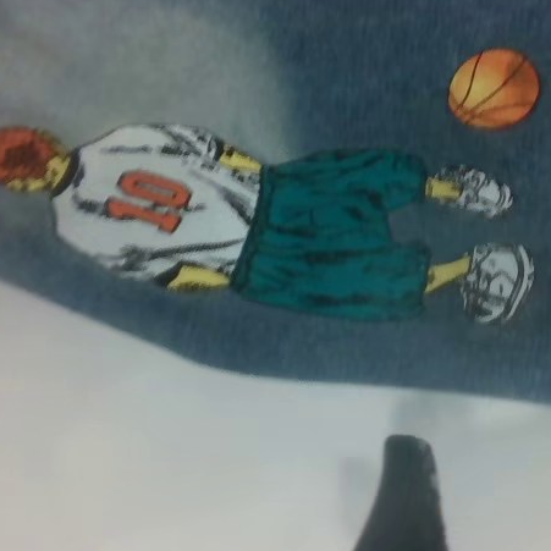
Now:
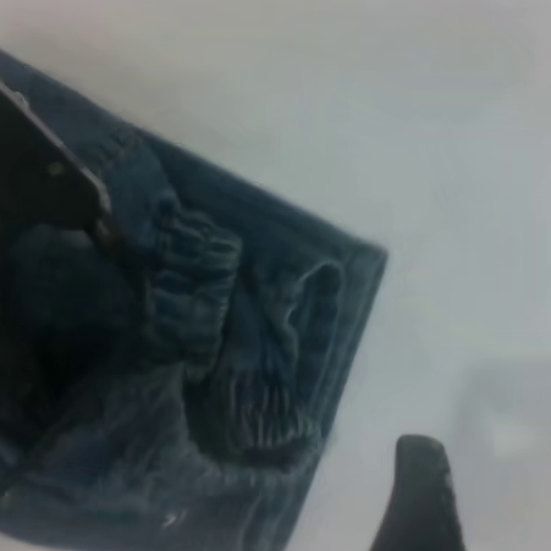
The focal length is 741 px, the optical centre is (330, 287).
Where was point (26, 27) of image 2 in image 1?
out of view
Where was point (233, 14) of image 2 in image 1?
out of view
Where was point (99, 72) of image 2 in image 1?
out of view
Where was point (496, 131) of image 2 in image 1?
out of view
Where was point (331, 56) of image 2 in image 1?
out of view
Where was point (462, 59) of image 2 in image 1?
out of view
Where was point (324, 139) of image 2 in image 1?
out of view
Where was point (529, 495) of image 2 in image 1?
out of view
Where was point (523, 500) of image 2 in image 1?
out of view
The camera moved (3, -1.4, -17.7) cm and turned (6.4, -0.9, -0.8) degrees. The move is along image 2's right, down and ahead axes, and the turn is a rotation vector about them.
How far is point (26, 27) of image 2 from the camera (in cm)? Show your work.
Same point in image 1: out of view, so can't triangulate
Depth by eye ≈ 49.4 cm
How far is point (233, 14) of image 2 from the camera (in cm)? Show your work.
Same point in image 1: out of view, so can't triangulate
Depth by eye ≈ 48.4 cm
